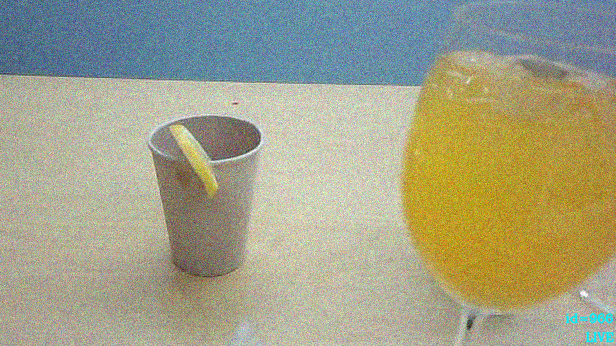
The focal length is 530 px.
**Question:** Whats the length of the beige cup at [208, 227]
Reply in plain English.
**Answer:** That's around 10.9 centimetres.

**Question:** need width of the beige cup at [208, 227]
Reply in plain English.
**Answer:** Something like 5.9 centimetres.

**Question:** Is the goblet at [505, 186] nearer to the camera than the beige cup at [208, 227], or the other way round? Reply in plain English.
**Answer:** Should be the goblet.

